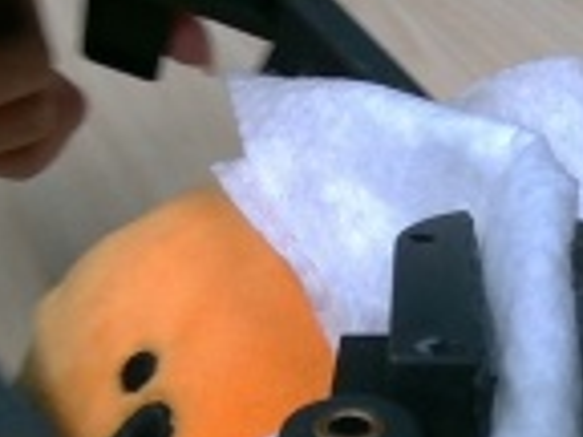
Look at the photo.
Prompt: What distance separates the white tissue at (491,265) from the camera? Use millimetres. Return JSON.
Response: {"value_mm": 94}

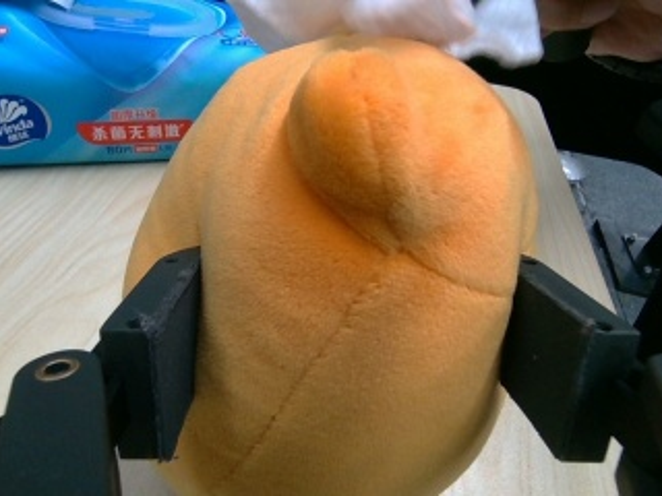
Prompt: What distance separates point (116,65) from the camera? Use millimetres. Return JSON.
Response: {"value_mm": 225}

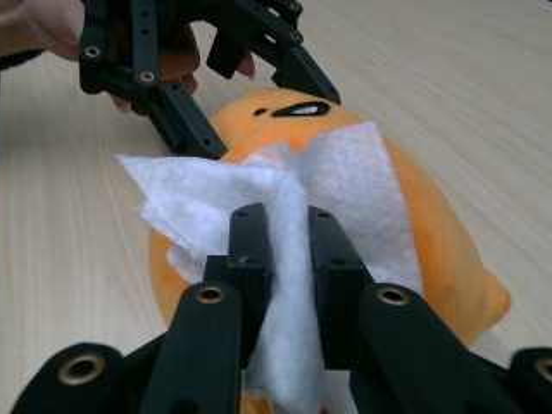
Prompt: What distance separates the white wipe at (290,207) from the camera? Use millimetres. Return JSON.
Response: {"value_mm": 93}

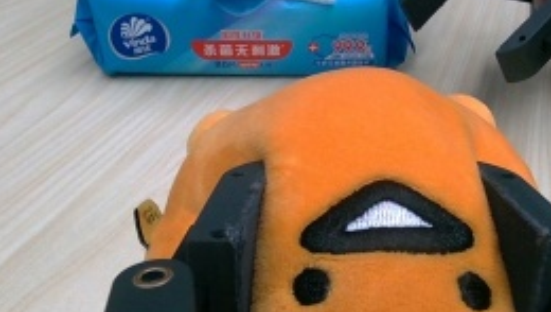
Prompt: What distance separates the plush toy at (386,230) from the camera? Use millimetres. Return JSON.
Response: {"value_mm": 81}

